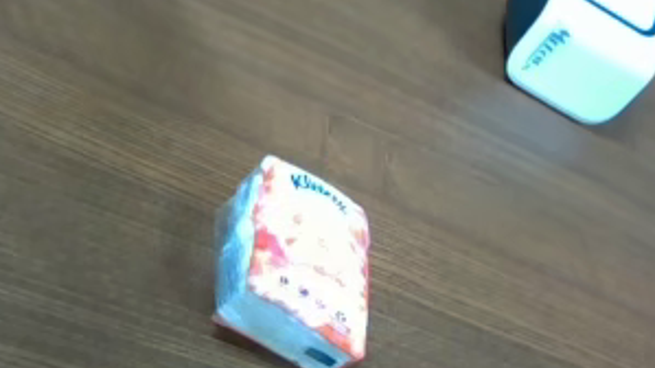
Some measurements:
[request] dist the point at column 106, row 226 to the point at column 165, row 51? [inches] Roughly is fine.
[reply] 5
[request] Is it the point at column 106, row 226 or the point at column 299, row 141 that's closer to the camera?
[reply] point at column 106, row 226
[request] Hey, which is nearer the camera, the point at column 634, row 14 or the point at column 318, row 246?
[reply] point at column 318, row 246
[request] Estimate depth: the point at column 165, row 51. [inches] Roughly is fine.
[reply] 13
